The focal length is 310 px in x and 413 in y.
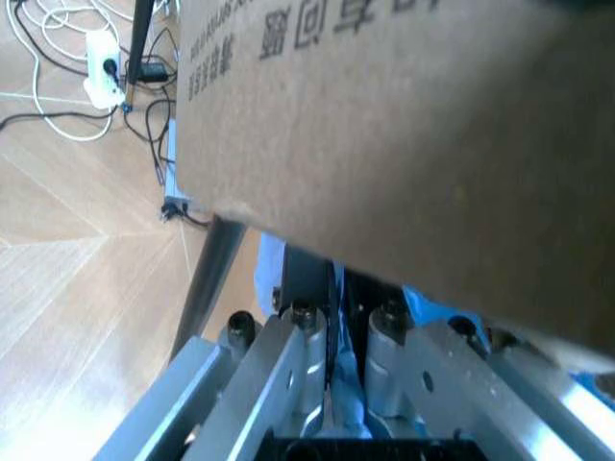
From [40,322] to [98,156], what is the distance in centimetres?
40.3

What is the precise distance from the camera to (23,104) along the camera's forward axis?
0.905m

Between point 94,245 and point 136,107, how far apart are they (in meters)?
0.431

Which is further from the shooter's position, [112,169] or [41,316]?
[112,169]

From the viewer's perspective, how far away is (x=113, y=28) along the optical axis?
117.7 cm

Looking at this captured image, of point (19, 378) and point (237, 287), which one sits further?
point (237, 287)

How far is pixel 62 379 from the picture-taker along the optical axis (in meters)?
0.689

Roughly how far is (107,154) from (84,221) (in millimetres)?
195

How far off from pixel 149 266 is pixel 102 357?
0.211 metres

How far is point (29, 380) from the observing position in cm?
66.3

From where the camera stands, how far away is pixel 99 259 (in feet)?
2.703

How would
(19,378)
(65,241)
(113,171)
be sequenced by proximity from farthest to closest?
(113,171), (65,241), (19,378)

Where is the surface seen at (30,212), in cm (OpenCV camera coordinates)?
(-71.1, -3.6, 79.6)

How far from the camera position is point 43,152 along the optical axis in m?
0.873

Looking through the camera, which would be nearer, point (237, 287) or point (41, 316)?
point (41, 316)

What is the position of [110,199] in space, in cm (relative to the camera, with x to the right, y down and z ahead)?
(-57.2, -7.1, 90.4)

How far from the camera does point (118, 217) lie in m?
0.893

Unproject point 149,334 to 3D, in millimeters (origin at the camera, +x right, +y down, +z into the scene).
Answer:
(-407, 201, 805)

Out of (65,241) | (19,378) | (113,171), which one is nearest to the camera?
(19,378)

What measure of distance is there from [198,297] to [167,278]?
46.9 centimetres

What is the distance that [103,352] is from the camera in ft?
2.436

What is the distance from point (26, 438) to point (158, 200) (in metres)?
0.529

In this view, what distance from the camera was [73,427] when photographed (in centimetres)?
66.4
